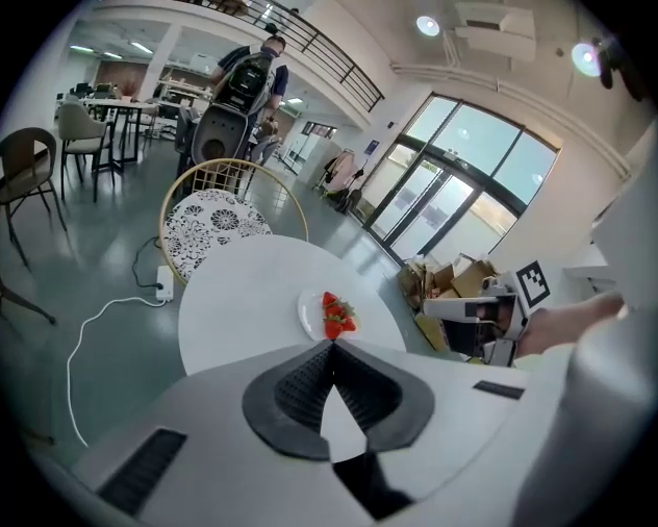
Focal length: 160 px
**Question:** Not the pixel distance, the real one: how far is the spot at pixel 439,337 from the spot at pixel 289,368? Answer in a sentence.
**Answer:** A string stretched from the spot at pixel 439,337 to the spot at pixel 289,368 would measure 251 cm.

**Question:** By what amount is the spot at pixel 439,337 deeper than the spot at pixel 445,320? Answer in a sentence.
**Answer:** Measured from the camera, the spot at pixel 439,337 sits behind the spot at pixel 445,320 by 159 cm.

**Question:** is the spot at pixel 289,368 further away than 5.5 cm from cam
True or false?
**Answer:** True.

